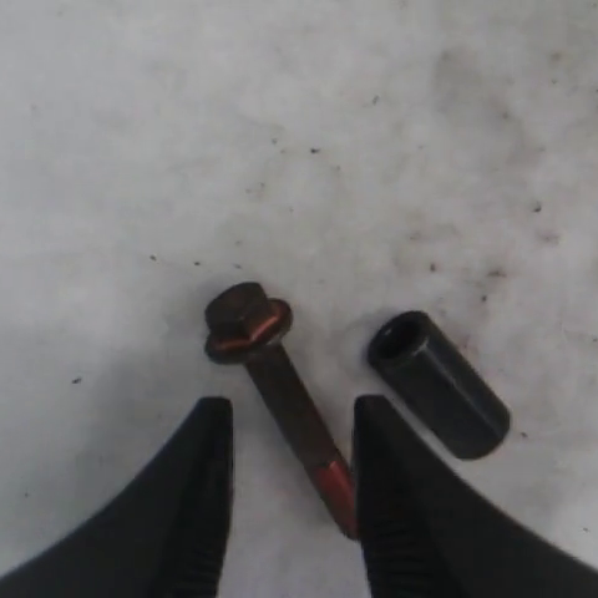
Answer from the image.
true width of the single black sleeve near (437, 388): 1.7 cm
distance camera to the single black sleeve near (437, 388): 13.5 cm
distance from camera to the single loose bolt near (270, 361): 13.0 cm
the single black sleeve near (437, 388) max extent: 3.8 cm
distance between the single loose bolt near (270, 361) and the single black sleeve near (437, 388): 3.8 cm
